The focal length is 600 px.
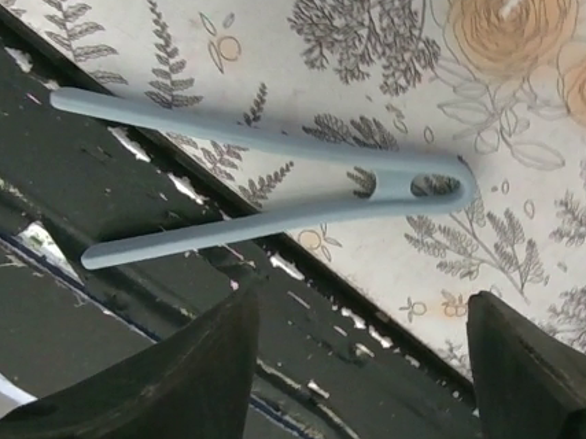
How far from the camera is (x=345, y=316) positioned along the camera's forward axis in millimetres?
235

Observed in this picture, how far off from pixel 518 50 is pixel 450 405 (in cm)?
15.0

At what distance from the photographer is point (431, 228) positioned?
8.51 inches

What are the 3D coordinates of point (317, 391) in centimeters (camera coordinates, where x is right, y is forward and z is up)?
(1.1, 25.2, -7.3)

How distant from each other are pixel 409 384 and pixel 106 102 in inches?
6.31

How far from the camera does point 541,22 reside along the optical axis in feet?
0.60

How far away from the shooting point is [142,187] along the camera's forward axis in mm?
218

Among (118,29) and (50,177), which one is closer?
(118,29)

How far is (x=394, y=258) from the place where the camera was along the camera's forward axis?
223 millimetres

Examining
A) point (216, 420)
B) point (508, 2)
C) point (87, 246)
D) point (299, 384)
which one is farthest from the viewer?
point (299, 384)

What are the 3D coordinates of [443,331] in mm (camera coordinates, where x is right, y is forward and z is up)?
(61, 235, -45)

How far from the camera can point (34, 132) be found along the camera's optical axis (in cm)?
21.3

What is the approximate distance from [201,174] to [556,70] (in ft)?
0.42

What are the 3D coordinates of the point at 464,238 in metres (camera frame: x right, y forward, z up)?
(0.064, 0.216, -0.007)

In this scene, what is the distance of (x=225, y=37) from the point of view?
19.4cm

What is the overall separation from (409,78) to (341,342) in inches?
4.28

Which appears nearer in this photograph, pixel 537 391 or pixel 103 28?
pixel 537 391

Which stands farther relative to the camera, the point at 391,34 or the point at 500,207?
the point at 500,207

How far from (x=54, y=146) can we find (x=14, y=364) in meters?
0.10

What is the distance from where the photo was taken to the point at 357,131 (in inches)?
7.99

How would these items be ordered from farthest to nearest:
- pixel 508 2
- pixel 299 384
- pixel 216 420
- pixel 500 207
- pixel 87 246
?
pixel 299 384 > pixel 87 246 > pixel 500 207 > pixel 508 2 > pixel 216 420

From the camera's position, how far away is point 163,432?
0.272 feet

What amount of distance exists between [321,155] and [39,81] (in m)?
0.10
